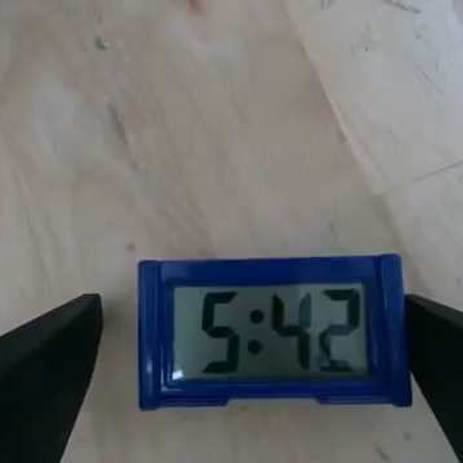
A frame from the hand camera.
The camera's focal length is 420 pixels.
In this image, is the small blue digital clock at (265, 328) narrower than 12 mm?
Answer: No
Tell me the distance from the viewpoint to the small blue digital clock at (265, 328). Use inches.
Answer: It's 3.8 in away.
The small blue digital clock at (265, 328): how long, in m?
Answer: Approximately 0.061 m.
